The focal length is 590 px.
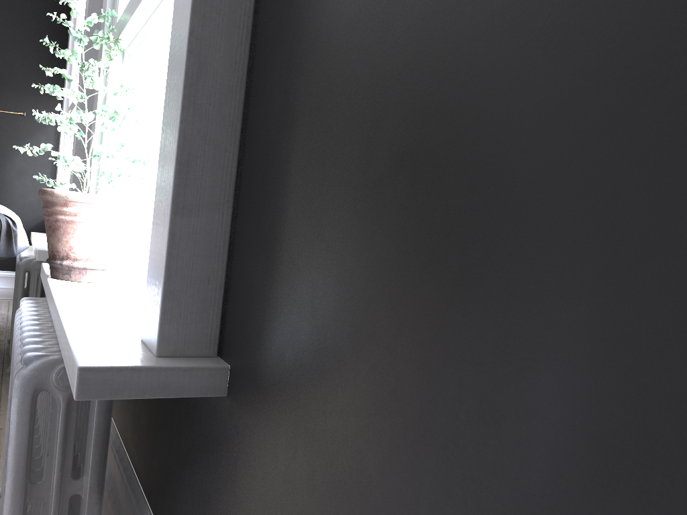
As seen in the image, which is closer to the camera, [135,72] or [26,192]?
[135,72]

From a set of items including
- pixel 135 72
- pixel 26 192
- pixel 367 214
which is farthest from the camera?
pixel 26 192

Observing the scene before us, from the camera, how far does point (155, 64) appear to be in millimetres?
2785

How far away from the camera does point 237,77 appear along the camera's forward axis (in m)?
1.27

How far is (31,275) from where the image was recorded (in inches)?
160

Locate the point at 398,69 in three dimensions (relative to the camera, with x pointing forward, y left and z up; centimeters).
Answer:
(77, -7, 26)

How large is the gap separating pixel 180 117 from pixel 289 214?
37cm

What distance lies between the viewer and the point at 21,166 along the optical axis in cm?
690

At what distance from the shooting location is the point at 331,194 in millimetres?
910

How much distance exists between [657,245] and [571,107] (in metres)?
0.15

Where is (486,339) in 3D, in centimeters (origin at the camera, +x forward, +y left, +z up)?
(59, -14, -7)

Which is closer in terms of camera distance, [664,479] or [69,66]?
[664,479]

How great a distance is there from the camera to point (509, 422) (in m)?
0.56

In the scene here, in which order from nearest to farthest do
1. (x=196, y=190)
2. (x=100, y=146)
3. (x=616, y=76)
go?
(x=616, y=76)
(x=196, y=190)
(x=100, y=146)

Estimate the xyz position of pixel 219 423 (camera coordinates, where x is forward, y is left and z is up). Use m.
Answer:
(1.29, 0.27, -0.33)

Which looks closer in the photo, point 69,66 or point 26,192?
point 69,66

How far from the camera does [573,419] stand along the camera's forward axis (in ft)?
1.62

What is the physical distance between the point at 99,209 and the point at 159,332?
119cm

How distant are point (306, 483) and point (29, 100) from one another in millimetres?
7312

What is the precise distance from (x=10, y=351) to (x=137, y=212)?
77.4 inches

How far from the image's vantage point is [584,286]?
495 millimetres

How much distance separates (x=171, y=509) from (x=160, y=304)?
656 mm

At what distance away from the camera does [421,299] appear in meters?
0.69
